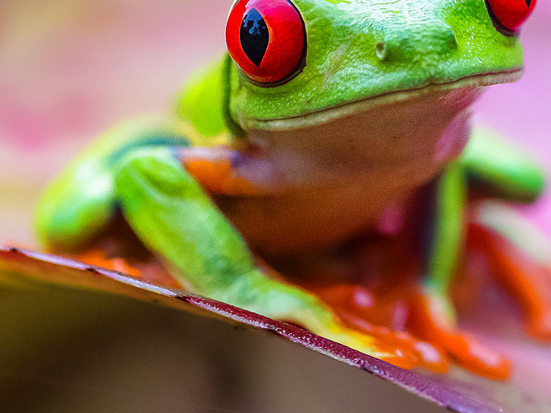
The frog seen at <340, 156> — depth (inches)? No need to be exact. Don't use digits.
three inches
